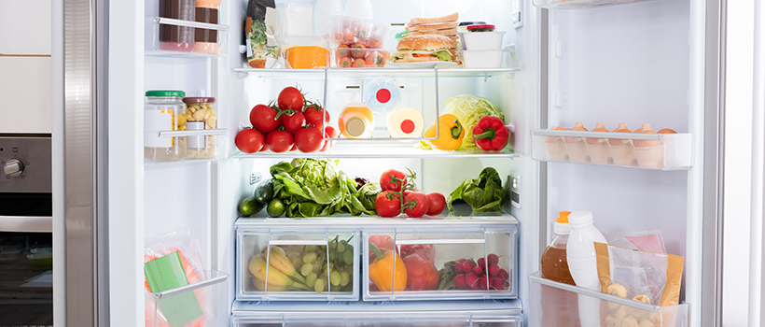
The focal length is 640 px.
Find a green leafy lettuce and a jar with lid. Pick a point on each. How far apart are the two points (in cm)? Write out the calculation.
Green leafy lettuce: pixel (320, 189), depth ≈ 171.0 cm
Jar with lid: pixel (164, 120), depth ≈ 123.2 cm
Offset in the image plane ≈ 29.6 cm
Depth offset = 171.0 - 123.2 = 47.8 cm
Distance = sqrt(offset in the image plane^2 + depth offset^2) = sqrt(29.6^2 + 47.8^2) = 56.2 cm
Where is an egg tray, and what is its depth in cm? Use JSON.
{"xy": [614, 149], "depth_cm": 121.0}
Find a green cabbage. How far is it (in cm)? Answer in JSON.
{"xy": [470, 114], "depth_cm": 172.6}
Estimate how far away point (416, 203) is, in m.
1.68
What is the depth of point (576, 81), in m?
1.41
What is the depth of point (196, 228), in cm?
150.0
